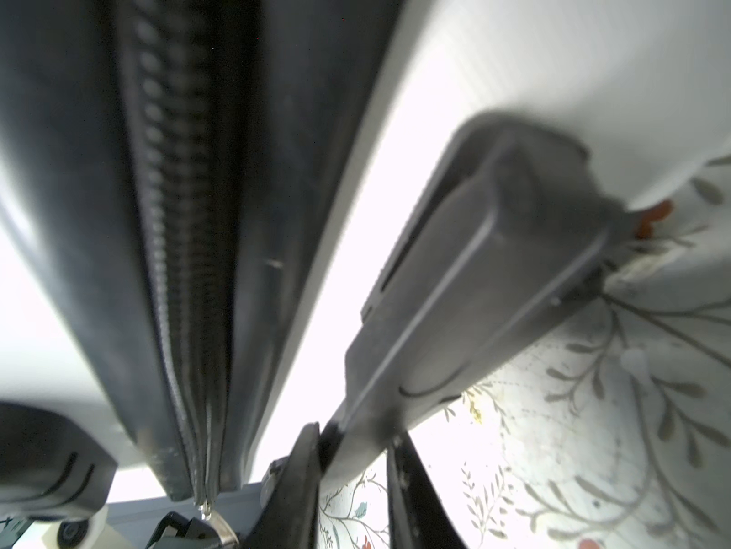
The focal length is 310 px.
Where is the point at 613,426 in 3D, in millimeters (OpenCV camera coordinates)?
(70, 40, 90)

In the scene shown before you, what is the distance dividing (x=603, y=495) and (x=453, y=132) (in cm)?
10.5

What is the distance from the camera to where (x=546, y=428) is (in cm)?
10.8

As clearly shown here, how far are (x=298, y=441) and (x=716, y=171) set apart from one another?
11.8 centimetres

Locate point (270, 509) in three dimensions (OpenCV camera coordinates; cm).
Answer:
(-1.9, 4.4, 6.2)

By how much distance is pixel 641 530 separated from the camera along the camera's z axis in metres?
0.083

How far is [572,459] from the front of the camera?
10.0cm

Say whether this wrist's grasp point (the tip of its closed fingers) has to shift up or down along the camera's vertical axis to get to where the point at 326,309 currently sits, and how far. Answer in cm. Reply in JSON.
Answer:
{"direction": "up", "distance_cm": 4.0}

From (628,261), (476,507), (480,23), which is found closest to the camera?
(480,23)

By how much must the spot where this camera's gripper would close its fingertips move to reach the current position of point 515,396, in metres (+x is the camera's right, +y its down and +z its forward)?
(0.061, -0.005, 0.024)

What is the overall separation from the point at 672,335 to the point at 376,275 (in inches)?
2.99

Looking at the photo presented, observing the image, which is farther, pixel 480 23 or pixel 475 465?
pixel 475 465

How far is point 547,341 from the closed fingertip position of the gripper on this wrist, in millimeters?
74

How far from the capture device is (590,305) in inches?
3.83

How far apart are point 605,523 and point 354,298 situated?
0.306 feet

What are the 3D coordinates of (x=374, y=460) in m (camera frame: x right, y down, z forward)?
(0.002, 0.043, 0.077)

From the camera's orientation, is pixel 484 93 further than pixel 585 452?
No

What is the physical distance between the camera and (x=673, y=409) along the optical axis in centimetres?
7.9

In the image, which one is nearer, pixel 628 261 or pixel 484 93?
pixel 484 93

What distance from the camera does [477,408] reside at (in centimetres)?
13.7

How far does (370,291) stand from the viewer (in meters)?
0.077

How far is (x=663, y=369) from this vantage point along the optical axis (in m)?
0.081

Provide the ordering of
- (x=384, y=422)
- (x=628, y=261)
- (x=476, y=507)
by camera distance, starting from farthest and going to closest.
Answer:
(x=476, y=507)
(x=628, y=261)
(x=384, y=422)

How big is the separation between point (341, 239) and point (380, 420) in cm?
3.8

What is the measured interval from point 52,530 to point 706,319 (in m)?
0.301

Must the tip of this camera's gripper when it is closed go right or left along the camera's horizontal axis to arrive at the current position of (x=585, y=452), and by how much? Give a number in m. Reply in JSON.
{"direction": "right", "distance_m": 0.071}

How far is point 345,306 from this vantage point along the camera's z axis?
0.272 feet
